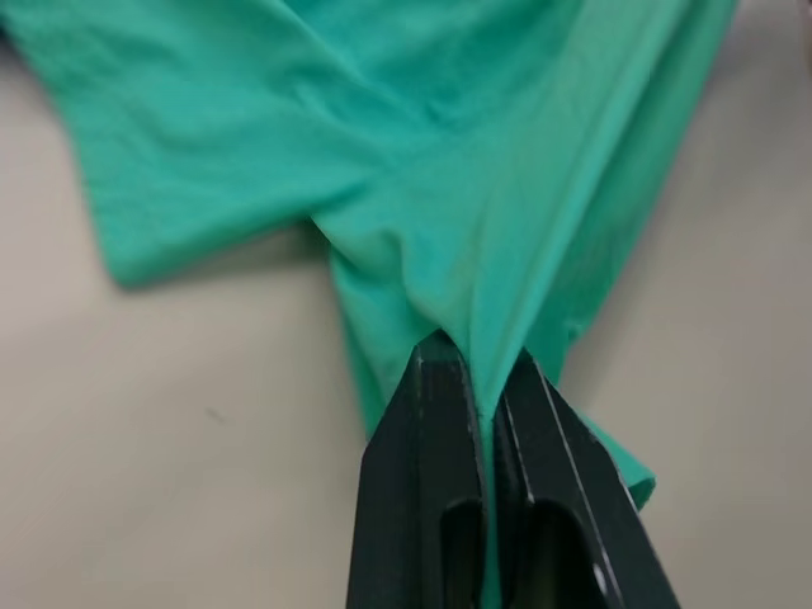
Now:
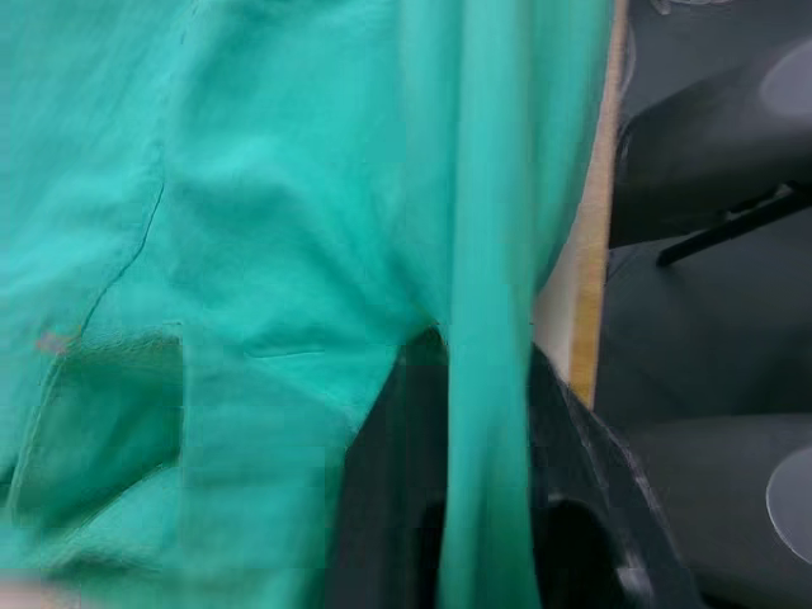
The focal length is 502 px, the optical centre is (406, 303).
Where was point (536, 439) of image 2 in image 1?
on the gripper
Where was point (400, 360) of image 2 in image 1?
on the gripper
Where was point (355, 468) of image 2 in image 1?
on the gripper
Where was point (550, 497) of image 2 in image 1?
on the gripper
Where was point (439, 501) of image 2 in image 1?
on the gripper
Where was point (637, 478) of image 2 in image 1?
on the gripper
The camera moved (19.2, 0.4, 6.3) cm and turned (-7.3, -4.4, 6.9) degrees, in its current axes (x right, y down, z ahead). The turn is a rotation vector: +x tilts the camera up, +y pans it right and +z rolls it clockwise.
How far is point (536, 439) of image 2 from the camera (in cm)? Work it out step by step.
Same point in image 1: it moves with the camera, so can't triangulate
Depth ≈ 6.2 cm
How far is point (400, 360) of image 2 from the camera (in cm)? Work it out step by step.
Same point in image 1: it moves with the camera, so can't triangulate
Depth ≈ 7.0 cm
